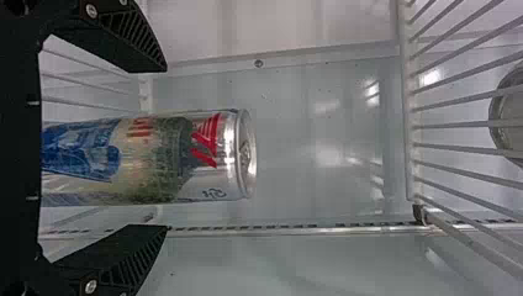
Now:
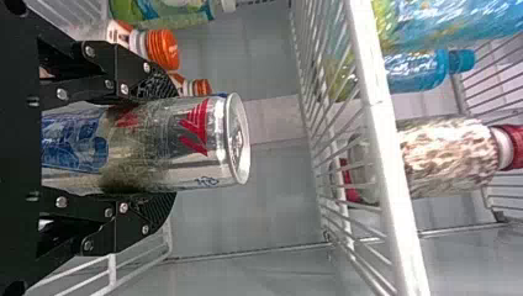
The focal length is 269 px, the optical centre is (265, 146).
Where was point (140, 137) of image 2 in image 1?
moved
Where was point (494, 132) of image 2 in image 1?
out of view
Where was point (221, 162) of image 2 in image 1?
moved
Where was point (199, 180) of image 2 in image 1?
moved
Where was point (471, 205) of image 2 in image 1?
out of view
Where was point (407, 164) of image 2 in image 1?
out of view
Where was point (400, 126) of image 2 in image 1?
out of view
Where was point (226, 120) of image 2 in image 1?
moved
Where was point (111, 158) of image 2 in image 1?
moved
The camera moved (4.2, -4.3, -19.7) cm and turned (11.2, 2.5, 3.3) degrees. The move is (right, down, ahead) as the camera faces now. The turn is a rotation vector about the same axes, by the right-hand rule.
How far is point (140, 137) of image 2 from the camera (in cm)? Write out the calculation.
Match in image 1: it moved, so can't triangulate
Depth by eye ≈ 14.3 cm
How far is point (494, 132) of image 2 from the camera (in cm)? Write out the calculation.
Match in image 1: out of view, so can't triangulate
Depth by eye ≈ 20.7 cm
